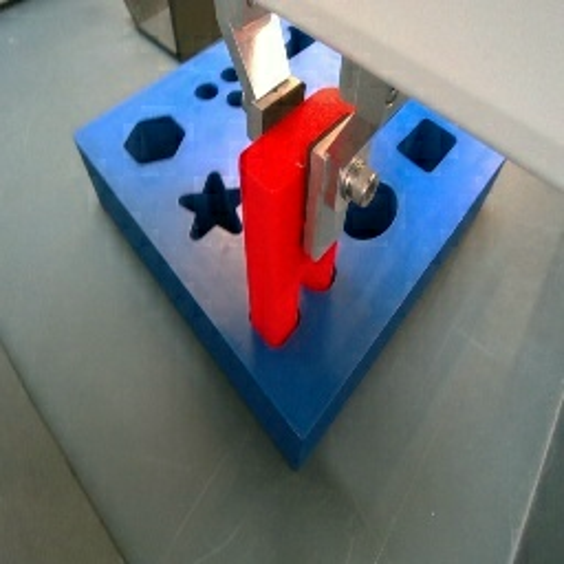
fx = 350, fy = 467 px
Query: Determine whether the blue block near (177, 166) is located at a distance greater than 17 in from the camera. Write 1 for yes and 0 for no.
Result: 0
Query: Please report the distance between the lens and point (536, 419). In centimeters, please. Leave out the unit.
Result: 21.0
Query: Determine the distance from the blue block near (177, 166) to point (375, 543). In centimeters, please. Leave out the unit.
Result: 20.9
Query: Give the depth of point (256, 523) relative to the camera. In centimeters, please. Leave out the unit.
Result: 18.3
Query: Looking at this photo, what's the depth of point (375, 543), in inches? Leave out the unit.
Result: 7.1
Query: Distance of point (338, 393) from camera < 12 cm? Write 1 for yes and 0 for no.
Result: 0
